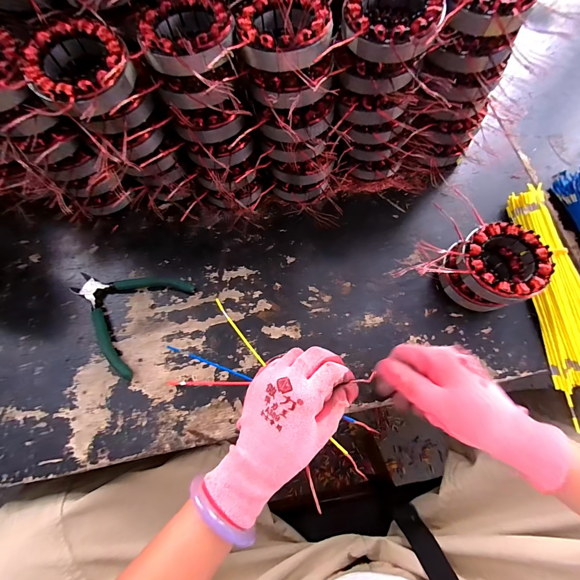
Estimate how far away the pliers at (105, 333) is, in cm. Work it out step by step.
Opposite edges: (190, 282), (120, 377)
Actual size across the view ≈ 14.7 cm
Size in pixels = √((190 − 120)² + (377 − 282)²) = 118 px
Focal length ≈ 290 px
Depth = focal length × actual size / size in pixels = 290 × 14.7 / 118 = 36.1 cm
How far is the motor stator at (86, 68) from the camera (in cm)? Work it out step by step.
Opposite edges: (22, 69), (135, 69)
Actual size across the view ≈ 10.2 cm
Size in pixels = 135 − 22 = 113 px
Depth = focal length × actual size / size in pixels = 290 × 10.2 / 113 = 26.2 cm
